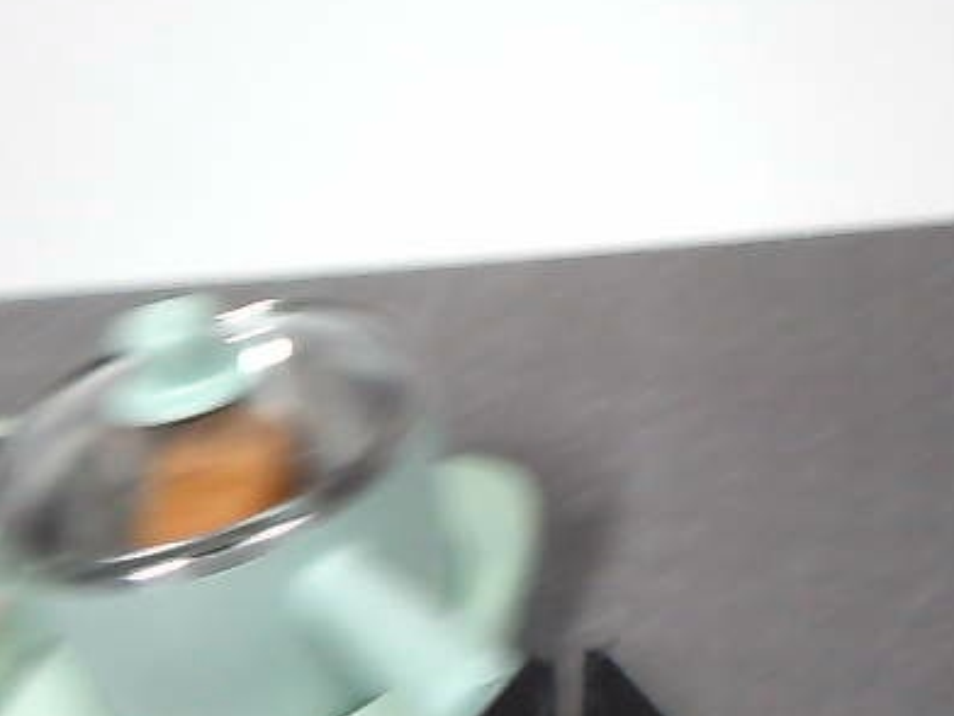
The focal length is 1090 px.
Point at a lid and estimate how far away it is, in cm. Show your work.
Pixel: (227, 427)
Opposite edges: (14, 542), (374, 320)
Apparent size = sqrt((374 - 14)**2 + (542 - 320)**2) = 423 px
Physical size ~ 15.1 cm
Depth = focal length * physical size / apparent size = 1090 * 15.1 / 423 = 38.9 cm
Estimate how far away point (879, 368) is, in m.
0.607
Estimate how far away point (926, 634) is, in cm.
44.8
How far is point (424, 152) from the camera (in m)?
0.772
